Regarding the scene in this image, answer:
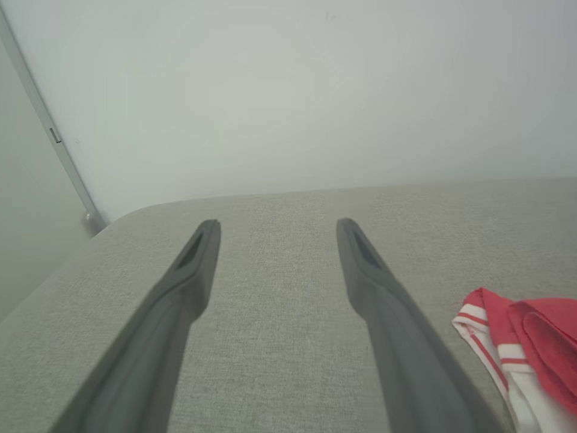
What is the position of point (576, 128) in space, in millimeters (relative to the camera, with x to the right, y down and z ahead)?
(576, -176, 555)

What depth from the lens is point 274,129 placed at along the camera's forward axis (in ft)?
2.10

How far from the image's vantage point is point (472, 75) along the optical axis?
1.755ft

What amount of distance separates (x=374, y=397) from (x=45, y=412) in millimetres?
241

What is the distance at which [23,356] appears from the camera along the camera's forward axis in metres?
0.27

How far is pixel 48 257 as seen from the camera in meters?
0.69

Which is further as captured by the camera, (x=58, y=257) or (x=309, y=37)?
(x=58, y=257)

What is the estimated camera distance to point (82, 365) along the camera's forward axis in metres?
0.25

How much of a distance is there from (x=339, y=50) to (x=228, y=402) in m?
0.58

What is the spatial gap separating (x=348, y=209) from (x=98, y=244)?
371 mm

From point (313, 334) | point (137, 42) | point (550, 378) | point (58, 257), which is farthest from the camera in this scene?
point (58, 257)

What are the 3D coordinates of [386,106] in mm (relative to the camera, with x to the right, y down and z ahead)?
(198, -224, 584)

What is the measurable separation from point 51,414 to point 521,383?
0.33 m

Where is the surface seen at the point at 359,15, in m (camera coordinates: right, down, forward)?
(0.128, -0.365, 0.515)

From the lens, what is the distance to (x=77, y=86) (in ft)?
2.14

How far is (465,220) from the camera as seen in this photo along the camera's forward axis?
1.122 feet

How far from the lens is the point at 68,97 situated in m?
0.67

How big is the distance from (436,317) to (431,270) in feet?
0.18

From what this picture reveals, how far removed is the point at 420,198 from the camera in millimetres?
407

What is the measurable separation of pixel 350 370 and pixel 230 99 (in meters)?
0.57

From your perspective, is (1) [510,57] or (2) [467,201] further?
(1) [510,57]

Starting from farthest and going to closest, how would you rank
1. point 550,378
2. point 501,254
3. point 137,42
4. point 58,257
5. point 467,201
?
1. point 58,257
2. point 137,42
3. point 467,201
4. point 501,254
5. point 550,378
